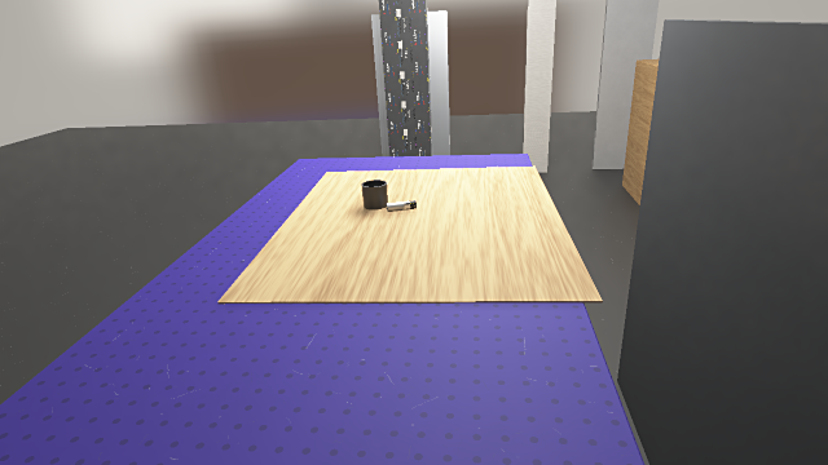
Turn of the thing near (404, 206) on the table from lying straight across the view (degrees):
12
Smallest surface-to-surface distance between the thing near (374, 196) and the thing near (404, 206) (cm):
1.2
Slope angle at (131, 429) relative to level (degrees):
0
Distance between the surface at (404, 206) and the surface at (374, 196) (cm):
5.3
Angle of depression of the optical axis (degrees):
23
